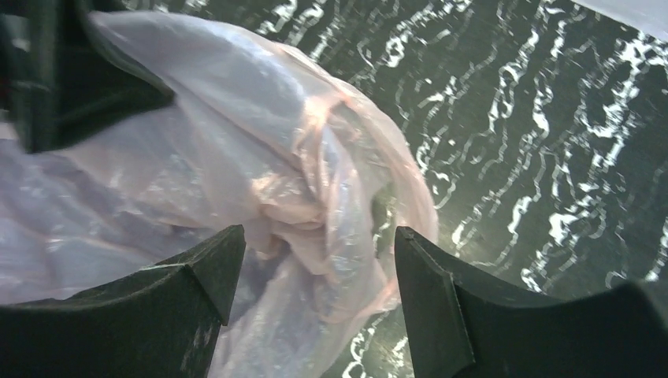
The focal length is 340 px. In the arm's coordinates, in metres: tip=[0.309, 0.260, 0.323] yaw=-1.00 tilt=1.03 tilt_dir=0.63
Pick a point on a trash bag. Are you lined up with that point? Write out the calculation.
Trash bag: at (272, 153)
Spot straight below the gripper: (322, 234)
Error right in the picture ≈ -0.032 m
Error up in the picture ≈ 0.048 m
Picture right, in the arm's axes = (cos(yaw), sin(yaw)) = (cos(-1.00), sin(-1.00)) = (0.540, -0.841)
Picture up, in the arm's axes = (-sin(yaw), cos(yaw)) = (0.841, 0.540)
Move = error right * picture right + error up * picture up = -0.032 * (0.540, -0.841) + 0.048 * (0.841, 0.540) = (0.023, 0.053) m
Goal = tip + move = (0.309, 0.260) + (0.023, 0.053) = (0.332, 0.313) m
Length of the move = sqrt(0.023^2 + 0.053^2) = 0.058 m
Lined up (within 0.02 m)? 0.058 >= 0.02, so no
